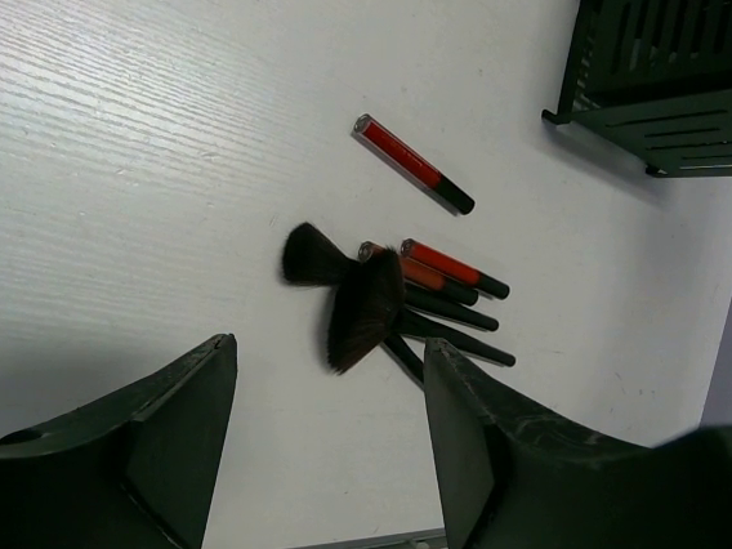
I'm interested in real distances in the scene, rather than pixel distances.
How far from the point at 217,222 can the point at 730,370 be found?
2.359 feet

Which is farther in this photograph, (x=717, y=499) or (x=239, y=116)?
(x=239, y=116)

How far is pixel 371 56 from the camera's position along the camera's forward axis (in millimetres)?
308

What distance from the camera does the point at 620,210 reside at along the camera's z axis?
485 millimetres

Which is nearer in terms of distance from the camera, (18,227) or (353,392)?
(18,227)

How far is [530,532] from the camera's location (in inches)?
2.54

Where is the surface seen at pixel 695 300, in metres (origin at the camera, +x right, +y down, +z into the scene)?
(0.385, 0.031, 0.602)

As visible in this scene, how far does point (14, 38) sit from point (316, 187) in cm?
15.6

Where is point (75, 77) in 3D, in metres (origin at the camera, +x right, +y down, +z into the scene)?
(-0.129, -0.087, 0.221)

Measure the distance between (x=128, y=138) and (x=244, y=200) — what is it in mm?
64

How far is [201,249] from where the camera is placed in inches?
10.34

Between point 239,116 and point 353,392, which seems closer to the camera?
point 239,116

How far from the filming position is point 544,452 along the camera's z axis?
64 mm

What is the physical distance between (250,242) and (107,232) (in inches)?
2.87

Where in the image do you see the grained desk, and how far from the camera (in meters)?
(137,132), 0.238 meters

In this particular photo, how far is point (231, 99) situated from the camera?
26.2cm

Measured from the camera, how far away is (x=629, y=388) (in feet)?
1.78

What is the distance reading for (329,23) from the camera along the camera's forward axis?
28.9cm
